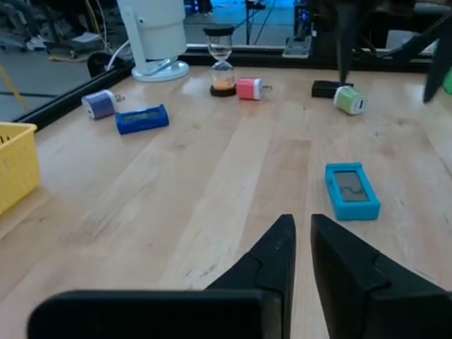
Give me the width of the blue block seen at [360, 209], please. (in m) Digits only.
Answer:
0.04
What is the distance between the camera and the blue block seen at [360, 209], in m? Digits only.
Answer:
0.25
